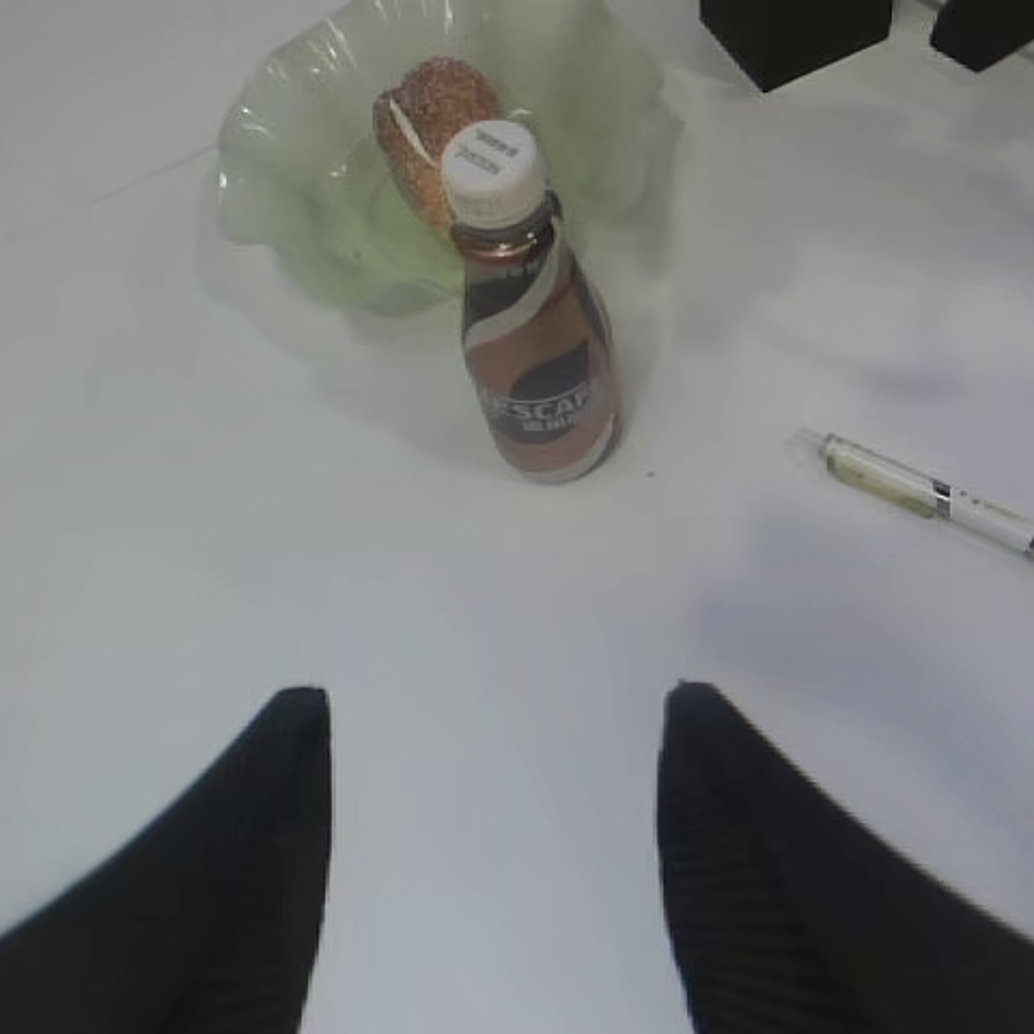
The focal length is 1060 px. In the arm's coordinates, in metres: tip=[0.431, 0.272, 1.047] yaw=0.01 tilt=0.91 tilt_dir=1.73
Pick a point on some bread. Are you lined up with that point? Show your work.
Bread: pixel (444, 95)
Where the gripper would land if lowered vertically: (634, 992)
Error right in the image ≈ -0.059 m
Error up in the image ≈ 0.371 m
Image right, in the arm's axes = (cos(yaw), sin(yaw)) = (cos(0.01), sin(0.01)) = (1.000, 0.010)
Image up, in the arm's axes = (-sin(yaw), cos(yaw)) = (-0.010, 1.000)
Move = error right × image right + error up × image up = -0.059 × (1.000, 0.010) + 0.371 × (-0.010, 1.000) = (-0.063, 0.370) m
New position = tip + move = (0.431, 0.272) + (-0.063, 0.370) = (0.368, 0.642) m
Length of the move = √((-0.063)² + 0.370²) = 0.375 m
Lined up (within 0.02 m)? 0.375 ≥ 0.02, so no
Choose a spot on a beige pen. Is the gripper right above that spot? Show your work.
Beige pen: pixel (851, 464)
Where the gripper would land if lowered vertically: (634, 992)
Error right in the image ≈ 0.099 m
Error up in the image ≈ 0.188 m
Image right, in the arm's axes = (cos(yaw), sin(yaw)) = (cos(0.01), sin(0.01)) = (1.000, 0.010)
Image up, in the arm's axes = (-sin(yaw), cos(yaw)) = (-0.010, 1.000)
Move = error right × image right + error up × image up = 0.099 × (1.000, 0.010) + 0.188 × (-0.010, 1.000) = (0.097, 0.189) m
New position = tip + move = (0.431, 0.272) + (0.097, 0.189) = (0.528, 0.461) m
Length of the move = √(0.097² + 0.189²) = 0.212 m
Lined up (within 0.02 m)? 0.212 ≥ 0.02, so no
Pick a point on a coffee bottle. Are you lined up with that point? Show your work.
Coffee bottle: pixel (537, 324)
Where the gripper would land if lowered vertically: (634, 992)
Error right in the image ≈ -0.014 m
Error up in the image ≈ 0.201 m
Image right, in the arm's axes = (cos(yaw), sin(yaw)) = (cos(0.01), sin(0.01)) = (1.000, 0.010)
Image up, in the arm's axes = (-sin(yaw), cos(yaw)) = (-0.010, 1.000)
Move = error right × image right + error up × image up = -0.014 × (1.000, 0.010) + 0.201 × (-0.010, 1.000) = (-0.016, 0.201) m
New position = tip + move = (0.431, 0.272) + (-0.016, 0.201) = (0.415, 0.473) m
Length of the move = √((-0.016)² + 0.201²) = 0.202 m
Lined up (within 0.02 m)? 0.202 ≥ 0.02, so no
